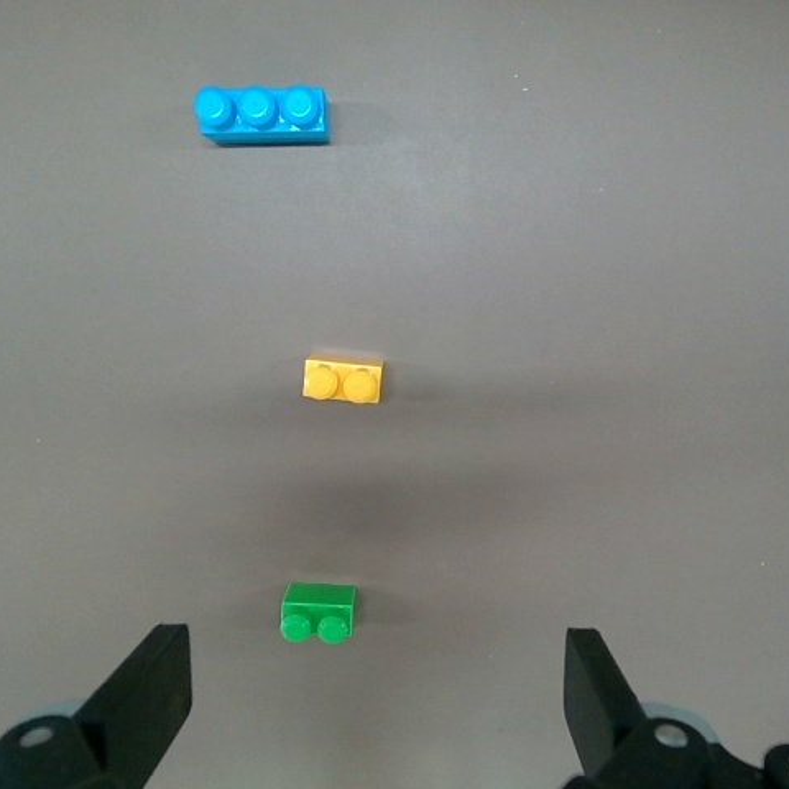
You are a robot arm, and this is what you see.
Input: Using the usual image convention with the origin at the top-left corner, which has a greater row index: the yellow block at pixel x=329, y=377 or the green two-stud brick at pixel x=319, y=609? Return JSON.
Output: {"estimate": "the green two-stud brick"}
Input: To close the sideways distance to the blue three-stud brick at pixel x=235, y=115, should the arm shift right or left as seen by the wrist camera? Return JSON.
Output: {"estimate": "left"}
